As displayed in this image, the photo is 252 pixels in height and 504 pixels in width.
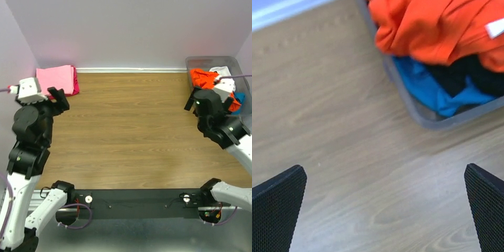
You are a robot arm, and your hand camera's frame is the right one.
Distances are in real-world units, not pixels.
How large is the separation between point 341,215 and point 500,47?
0.33 m

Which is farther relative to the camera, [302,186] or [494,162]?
[494,162]

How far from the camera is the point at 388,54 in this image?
0.42 meters

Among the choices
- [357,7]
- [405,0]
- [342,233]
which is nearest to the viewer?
[405,0]

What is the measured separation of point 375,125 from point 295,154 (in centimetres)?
14.4

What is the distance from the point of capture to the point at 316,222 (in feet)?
1.43

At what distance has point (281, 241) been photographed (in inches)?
4.75

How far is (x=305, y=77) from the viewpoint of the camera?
1.749 feet

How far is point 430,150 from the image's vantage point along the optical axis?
0.45 meters

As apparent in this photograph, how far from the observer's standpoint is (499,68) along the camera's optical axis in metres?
0.37

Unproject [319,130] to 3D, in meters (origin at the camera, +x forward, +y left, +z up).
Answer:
(0.490, 0.100, -0.008)

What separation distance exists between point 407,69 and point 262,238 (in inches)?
15.63

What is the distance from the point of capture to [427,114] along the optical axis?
474 mm

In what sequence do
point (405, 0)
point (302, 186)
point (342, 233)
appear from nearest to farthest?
1. point (302, 186)
2. point (405, 0)
3. point (342, 233)

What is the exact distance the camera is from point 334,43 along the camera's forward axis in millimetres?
552

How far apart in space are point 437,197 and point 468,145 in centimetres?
9.9

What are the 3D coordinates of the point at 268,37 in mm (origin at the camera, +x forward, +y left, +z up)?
(578, 219, 177)

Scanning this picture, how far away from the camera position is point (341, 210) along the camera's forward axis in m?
0.44

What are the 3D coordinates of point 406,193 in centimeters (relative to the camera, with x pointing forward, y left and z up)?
(43.1, -4.5, -10.5)

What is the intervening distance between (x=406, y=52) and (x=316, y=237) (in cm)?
31.2

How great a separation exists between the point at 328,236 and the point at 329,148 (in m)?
0.14

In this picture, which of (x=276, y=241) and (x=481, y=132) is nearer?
(x=276, y=241)

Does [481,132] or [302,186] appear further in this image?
[481,132]
